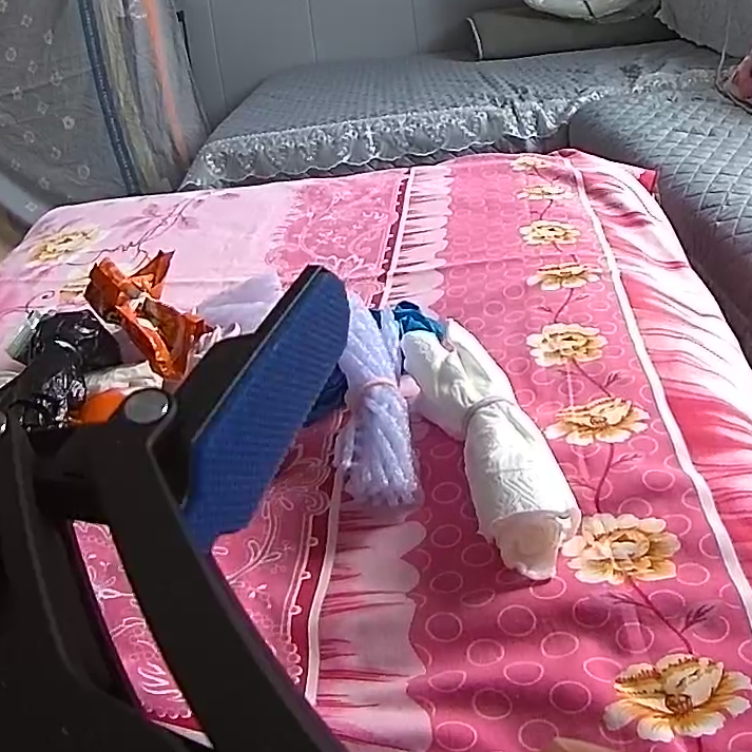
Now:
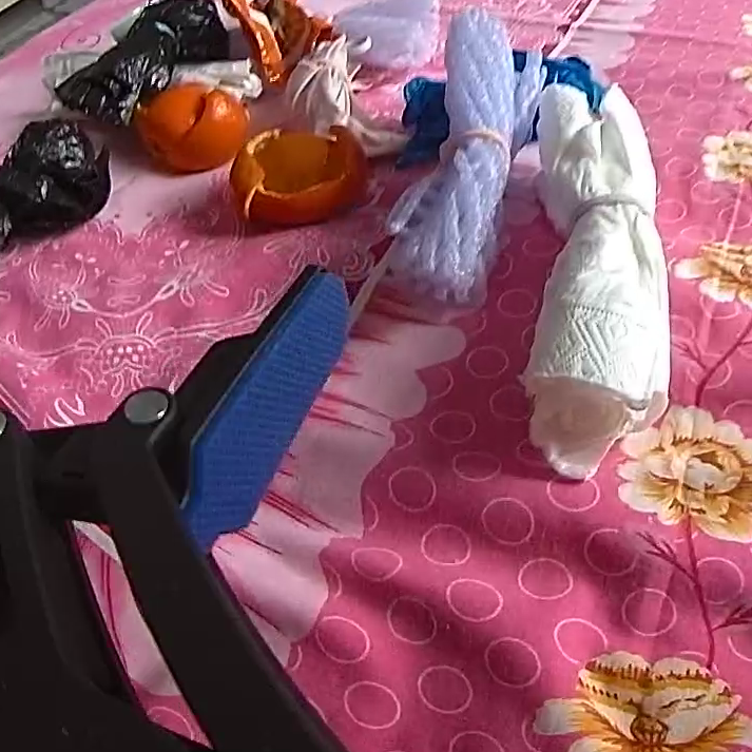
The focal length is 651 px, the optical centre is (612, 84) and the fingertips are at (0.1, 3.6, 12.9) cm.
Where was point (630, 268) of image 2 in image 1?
[519, 441]
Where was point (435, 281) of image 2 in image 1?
[387, 492]
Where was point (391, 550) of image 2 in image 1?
[452, 669]
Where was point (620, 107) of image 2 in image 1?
[460, 335]
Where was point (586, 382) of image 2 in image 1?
[528, 512]
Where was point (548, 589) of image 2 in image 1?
[565, 649]
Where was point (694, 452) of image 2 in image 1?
[612, 539]
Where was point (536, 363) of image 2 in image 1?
[487, 517]
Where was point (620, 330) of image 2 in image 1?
[534, 477]
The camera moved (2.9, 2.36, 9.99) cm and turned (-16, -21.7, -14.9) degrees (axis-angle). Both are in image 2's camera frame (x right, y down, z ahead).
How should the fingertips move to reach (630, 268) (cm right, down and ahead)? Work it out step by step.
Match in image 1: (519, 441)
Lens distortion: too large to triangulate
Depth by eye ≈ 20.1 cm
Right of the camera = (x − centre x) × depth / focal length = (630 − 612) × 20.1 / 651 = 0.6 cm
Down from the camera = (y − centre y) × depth / focal length = (268 − 84) × 20.1 / 651 = 5.7 cm
Offset = (right, down, depth) − fingertips = (0.6, 5.7, 20.1) − (0.1, 3.6, 12.9) = (0.5, 2.1, 7.2) cm
Would the fingertips close on that exact spot? no
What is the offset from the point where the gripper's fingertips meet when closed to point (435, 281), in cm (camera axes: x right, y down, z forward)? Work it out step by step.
Match in image 1: (387, 492)
Lens distortion: too large to triangulate
Depth by eye ≈ 21.5 cm
Right of the camera ≈ -6.2 cm
Down from the camera ≈ 6.9 cm
Offset = (right, down, depth) − fingertips = (-6.2, 6.9, 21.5) − (0.1, 3.6, 12.9) = (-6.3, 3.3, 8.6) cm
Would the fingertips close on that exact spot? no
